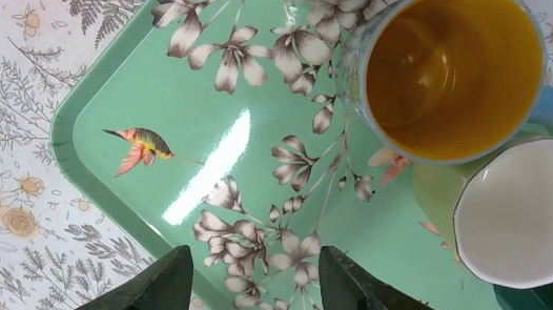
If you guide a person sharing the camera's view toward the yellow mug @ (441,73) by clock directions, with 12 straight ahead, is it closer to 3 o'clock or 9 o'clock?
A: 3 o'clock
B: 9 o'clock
A
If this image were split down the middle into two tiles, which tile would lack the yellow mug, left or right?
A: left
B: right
A
